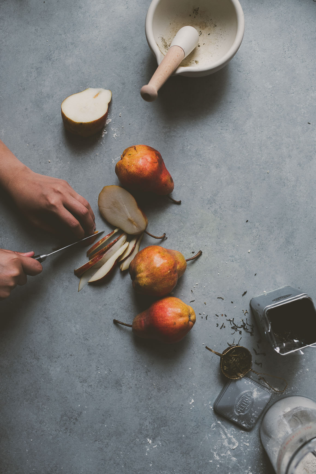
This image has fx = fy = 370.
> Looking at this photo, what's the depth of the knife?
52.4 centimetres
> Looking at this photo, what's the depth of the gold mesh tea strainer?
51.8 centimetres
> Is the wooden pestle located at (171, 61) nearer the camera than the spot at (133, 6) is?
Yes
